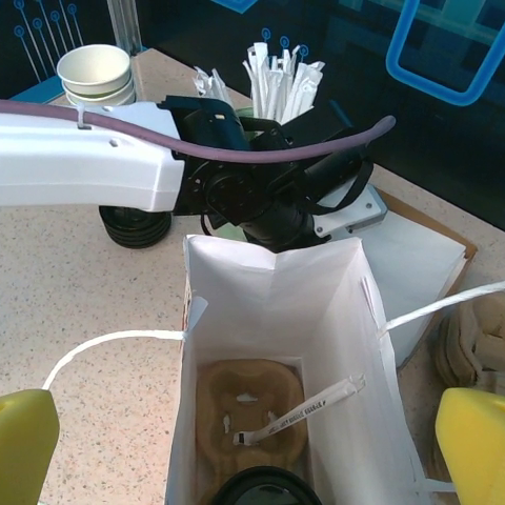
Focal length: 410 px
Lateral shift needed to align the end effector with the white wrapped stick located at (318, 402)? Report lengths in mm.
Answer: 55mm to the right
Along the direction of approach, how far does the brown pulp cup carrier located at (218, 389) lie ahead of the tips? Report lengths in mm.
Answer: 257mm
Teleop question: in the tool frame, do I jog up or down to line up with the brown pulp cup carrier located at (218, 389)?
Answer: Down
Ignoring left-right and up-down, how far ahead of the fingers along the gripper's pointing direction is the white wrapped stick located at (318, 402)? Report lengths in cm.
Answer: 15.4cm
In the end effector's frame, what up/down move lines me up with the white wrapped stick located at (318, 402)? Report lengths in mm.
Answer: 156mm down
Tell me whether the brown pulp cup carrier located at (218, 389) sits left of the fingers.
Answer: Yes
